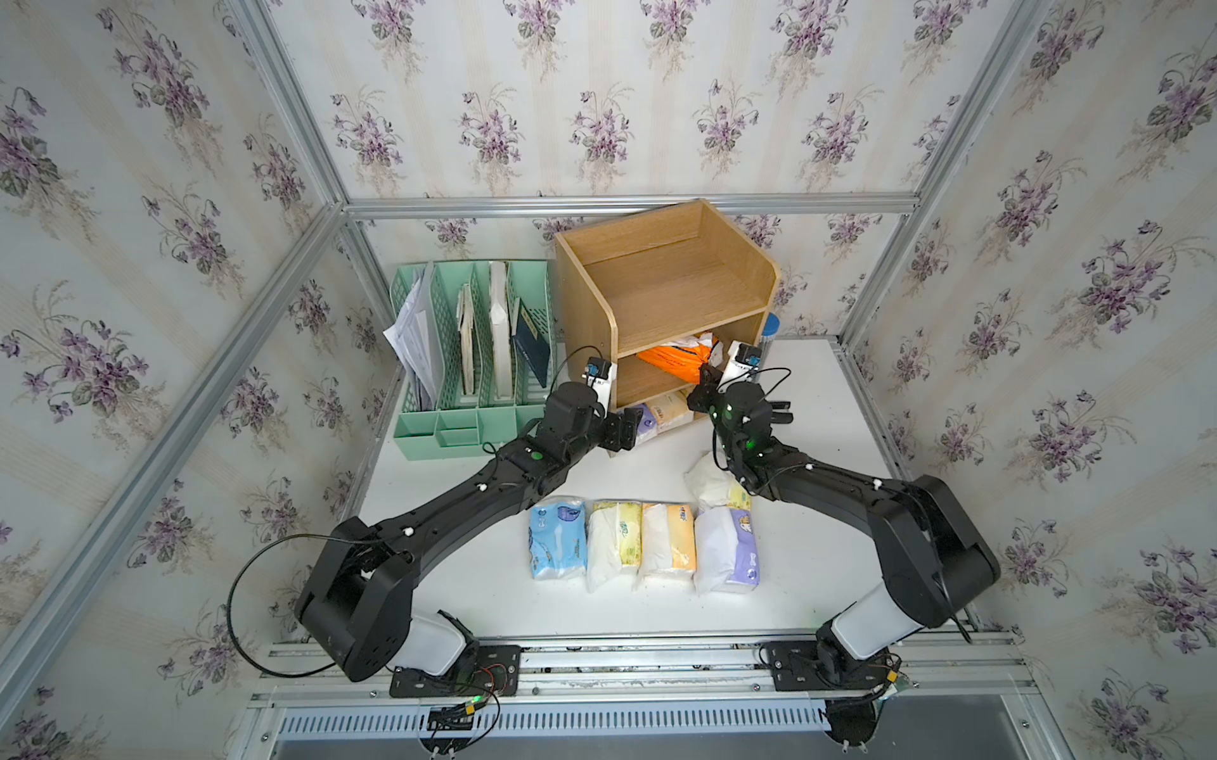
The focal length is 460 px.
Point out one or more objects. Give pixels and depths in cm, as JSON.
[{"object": "yellow-green tissue pack", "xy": [612, 527], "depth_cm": 84.7}, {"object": "orange-yellow tissue pack", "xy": [667, 531], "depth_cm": 84.1}, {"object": "dark blue booklet", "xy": [531, 348], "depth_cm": 104.1}, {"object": "green plastic file organizer", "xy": [466, 337], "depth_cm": 97.2}]
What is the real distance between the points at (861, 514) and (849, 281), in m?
0.813
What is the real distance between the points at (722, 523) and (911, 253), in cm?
73.9
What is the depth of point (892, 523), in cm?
46.1
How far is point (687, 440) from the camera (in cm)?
101.9
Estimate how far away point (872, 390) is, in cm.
118.7
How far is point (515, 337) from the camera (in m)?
0.994
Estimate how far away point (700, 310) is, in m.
0.837
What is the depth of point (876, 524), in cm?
47.5
